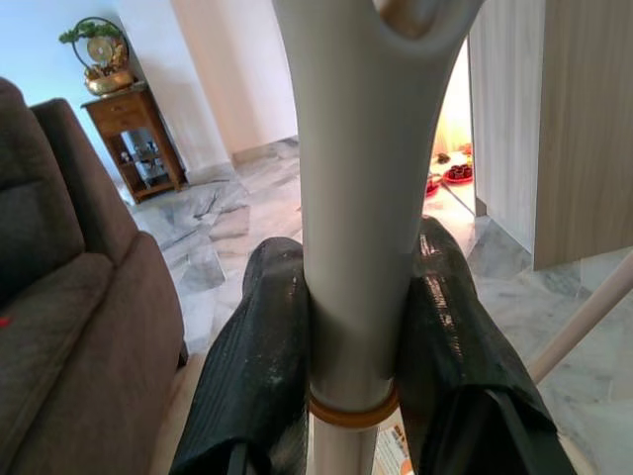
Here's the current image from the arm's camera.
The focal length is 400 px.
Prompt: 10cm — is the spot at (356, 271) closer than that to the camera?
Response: Yep.

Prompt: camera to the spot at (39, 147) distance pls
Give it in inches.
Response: ~32.6in.

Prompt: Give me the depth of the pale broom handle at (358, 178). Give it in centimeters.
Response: ~6.0cm.

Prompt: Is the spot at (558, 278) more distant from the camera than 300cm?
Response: Nope.

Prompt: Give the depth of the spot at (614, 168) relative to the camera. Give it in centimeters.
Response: ~108.0cm.

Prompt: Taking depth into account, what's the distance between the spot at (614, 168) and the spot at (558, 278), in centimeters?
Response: ~33.5cm.

